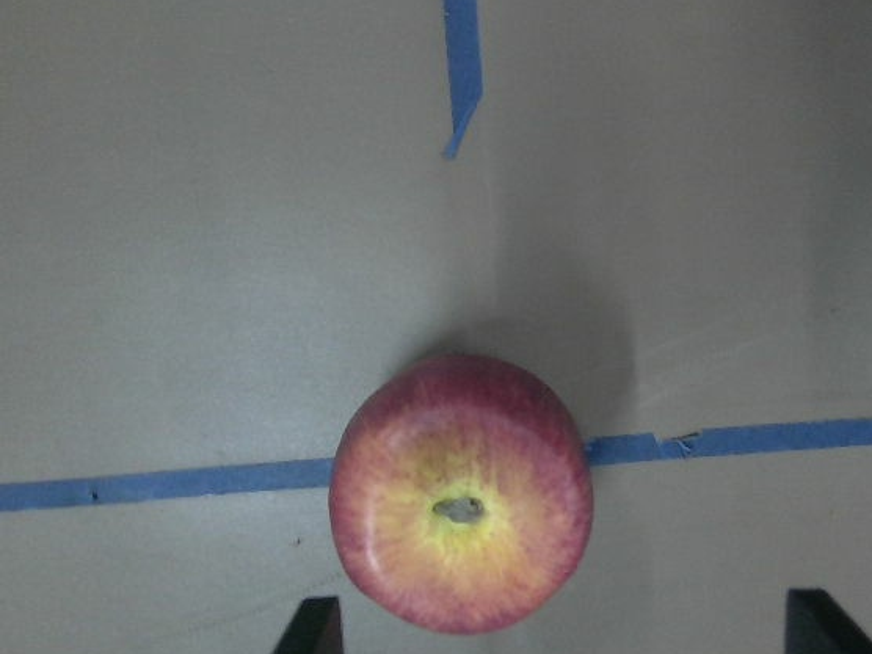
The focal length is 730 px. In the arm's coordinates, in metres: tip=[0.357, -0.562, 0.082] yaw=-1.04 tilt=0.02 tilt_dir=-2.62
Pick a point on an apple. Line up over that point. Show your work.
Apple: at (463, 494)
Where the gripper would land: (552, 561)
Gap right in the image ≈ -0.022 m
Gap up in the image ≈ 0.018 m
Image right, in the arm's axes = (cos(yaw), sin(yaw)) = (cos(-1.04), sin(-1.04)) = (0.506, -0.862)
Image up, in the arm's axes = (-sin(yaw), cos(yaw)) = (0.862, 0.506)
Move = gap right × image right + gap up × image up = -0.022 × (0.506, -0.862) + 0.018 × (0.862, 0.506) = (0.004, 0.028) m
Goal = tip + move = (0.357, -0.562) + (0.004, 0.028) = (0.361, -0.534) m
Length of the move = √(0.004² + 0.028²) = 0.028 m
Already lined up (within 0.02 m)? 0.028 ≥ 0.02, so no
